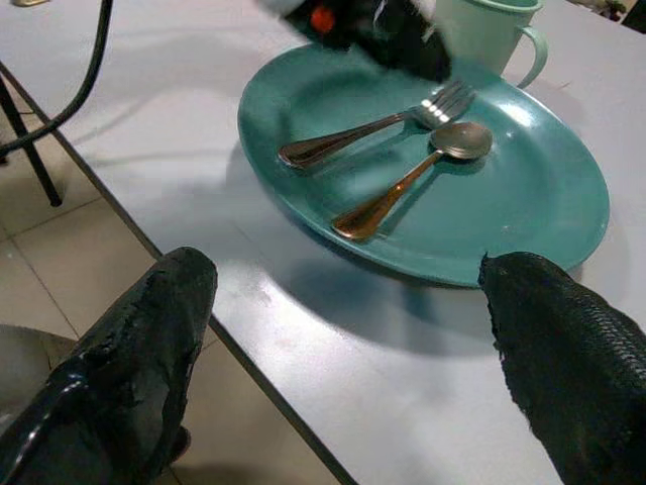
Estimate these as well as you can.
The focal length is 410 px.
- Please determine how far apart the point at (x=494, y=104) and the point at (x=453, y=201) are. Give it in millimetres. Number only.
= 103
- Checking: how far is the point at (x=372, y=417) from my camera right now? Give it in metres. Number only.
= 0.169
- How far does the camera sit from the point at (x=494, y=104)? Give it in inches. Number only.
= 11.8
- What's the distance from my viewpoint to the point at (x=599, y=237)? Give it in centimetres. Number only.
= 21.7
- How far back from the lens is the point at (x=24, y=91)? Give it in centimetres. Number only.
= 27.2
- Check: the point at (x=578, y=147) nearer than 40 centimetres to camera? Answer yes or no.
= yes
